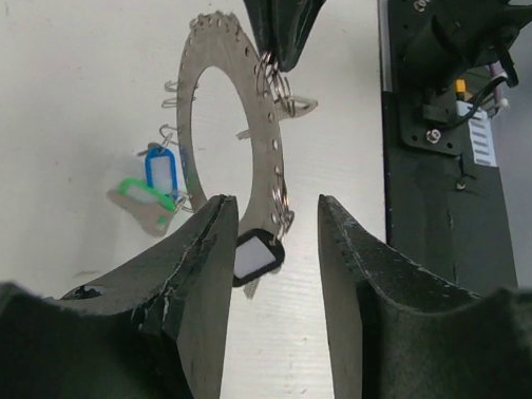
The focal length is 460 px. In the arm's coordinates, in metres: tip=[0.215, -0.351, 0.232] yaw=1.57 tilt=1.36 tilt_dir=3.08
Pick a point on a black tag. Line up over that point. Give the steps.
Black tag: at (258, 258)
Spot straight below the gripper: (190, 303)
Offset right in the image ≈ 0.011 m
Offset up in the image ≈ -0.001 m
Image right, in the arm's axes = (cos(yaw), sin(yaw)) = (cos(1.57), sin(1.57)) = (0.001, 1.000)
Image up, in the arm's axes = (-sin(yaw), cos(yaw)) = (-1.000, 0.001)
Move = offset right × image right + offset up × image up = 0.011 × (0.001, 1.000) + (-0.001) × (-1.000, 0.001) = (0.001, 0.011) m
Goal = tip + move = (0.215, -0.351) + (0.001, 0.011) = (0.216, -0.340) m
Distance to move = √(0.001² + 0.011²) = 0.011 m
Already lined up (within 0.02 m)? 0.011 < 0.02, so yes
